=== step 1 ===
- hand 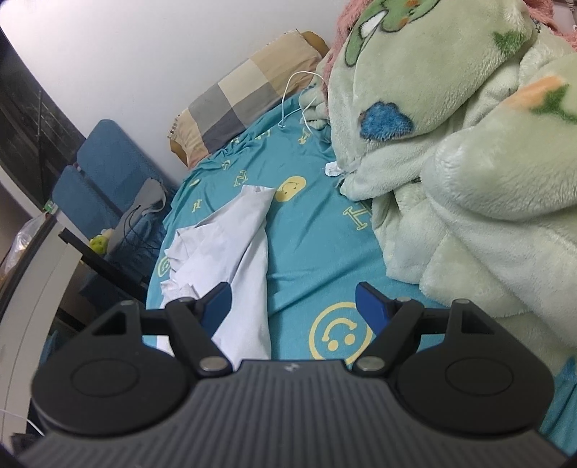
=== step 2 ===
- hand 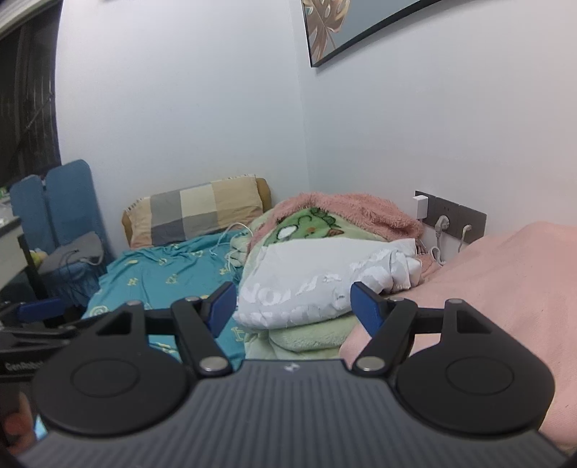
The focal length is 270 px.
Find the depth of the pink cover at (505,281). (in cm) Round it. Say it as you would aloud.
Twenty centimetres.
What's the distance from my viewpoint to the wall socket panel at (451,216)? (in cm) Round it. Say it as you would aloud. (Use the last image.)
Fifty-nine centimetres.
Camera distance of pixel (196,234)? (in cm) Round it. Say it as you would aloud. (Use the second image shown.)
One hundred twenty centimetres.
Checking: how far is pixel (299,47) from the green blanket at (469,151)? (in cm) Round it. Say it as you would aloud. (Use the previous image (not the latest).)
One hundred six centimetres.
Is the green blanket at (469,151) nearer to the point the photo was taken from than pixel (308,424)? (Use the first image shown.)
No.
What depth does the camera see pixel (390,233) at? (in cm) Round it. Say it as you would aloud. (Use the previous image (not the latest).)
Thirty-one centimetres.
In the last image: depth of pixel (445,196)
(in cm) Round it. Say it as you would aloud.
Sixty-one centimetres.
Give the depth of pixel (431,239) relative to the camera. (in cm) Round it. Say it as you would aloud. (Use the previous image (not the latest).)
Twenty-one centimetres.
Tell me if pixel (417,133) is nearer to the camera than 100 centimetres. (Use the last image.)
Yes.
